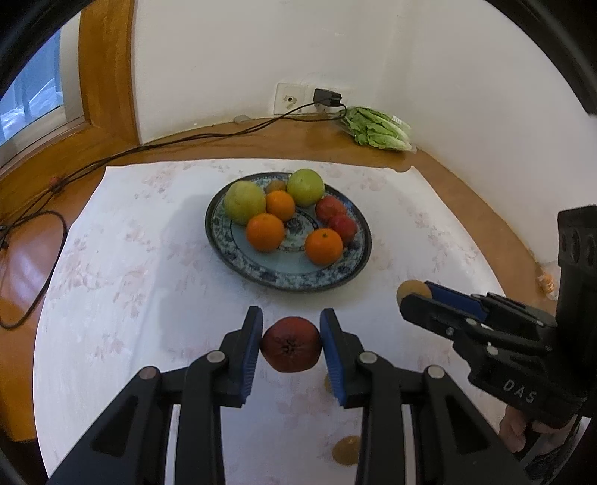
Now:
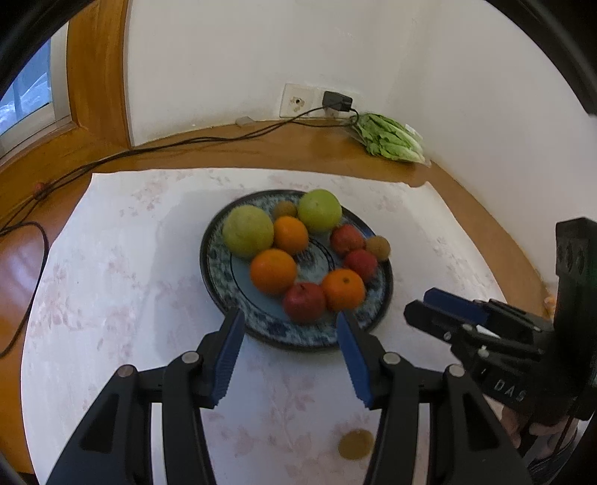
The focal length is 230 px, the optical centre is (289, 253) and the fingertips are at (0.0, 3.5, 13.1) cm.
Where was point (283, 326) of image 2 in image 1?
[274, 275]
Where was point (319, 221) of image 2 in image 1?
[305, 194]
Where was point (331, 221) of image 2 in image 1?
[315, 194]
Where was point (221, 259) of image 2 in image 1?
[222, 225]
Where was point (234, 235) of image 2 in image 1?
[232, 202]
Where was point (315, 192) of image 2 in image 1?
[301, 171]
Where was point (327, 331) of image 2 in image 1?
[311, 280]
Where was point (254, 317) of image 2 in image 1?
[249, 267]
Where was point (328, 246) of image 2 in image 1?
[314, 216]
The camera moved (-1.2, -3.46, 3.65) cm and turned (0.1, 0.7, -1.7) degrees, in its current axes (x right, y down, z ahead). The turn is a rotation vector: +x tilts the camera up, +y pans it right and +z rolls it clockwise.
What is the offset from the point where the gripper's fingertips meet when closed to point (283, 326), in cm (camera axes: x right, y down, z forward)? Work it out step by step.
Same point in image 1: (274, 275)
Lens distortion: small
With the camera's turn undone = (274, 275) rotated by (-0.1, -0.7, 1.7) degrees = (271, 275)
Parallax in y = 275 - 326 = -51 px
Pixels from centre = 275 - 253 = 22 px
Depth = (focal length * move down - pixels from centre * move ahead) / parallax = (230 * (-3.46) - 22 * 3.65) / (-51) = (-795.8 - 80.3) / (-51) = -876.1 / (-51) = 17.2 cm
Right of the camera = (x - centre x) * depth / focal length = (283 - 289) * 17.2 / 230 = -0.4 cm
Down from the camera = (y - centre y) * depth / focal length = (326 - 253) * 17.2 / 230 = 5.5 cm
Offset = (right, down, depth) - fingertips = (-0.4, 5.5, 17.2) - (0.0, 3.5, 13.1) = (-0.4, 2.0, 4.1) cm
Is that point where the fingertips would close? no
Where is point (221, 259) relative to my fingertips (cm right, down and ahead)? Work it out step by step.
Same point in image 1: (222, 225)
Lens distortion: small
With the camera's turn undone = (222, 225) rotated by (-0.1, -0.7, 1.7) degrees = (220, 223)
Parallax in y = 223 - 259 = -36 px
Pixels from centre = 223 - 253 = -30 px
Depth = (focal length * move down - pixels from centre * move ahead) / parallax = (230 * (-3.46) - (-30) * 3.65) / (-36) = (-795.8 - (-109.5)) / (-36) = -686.3 / (-36) = 19.1 cm
Right of the camera ≈ -5.8 cm
Down from the camera ≈ 0.4 cm
Offset = (right, down, depth) - fingertips = (-5.8, 0.4, 19.1) - (0.0, 3.5, 13.1) = (-5.8, -3.1, 6.0) cm
Is that point where the fingertips would close? no
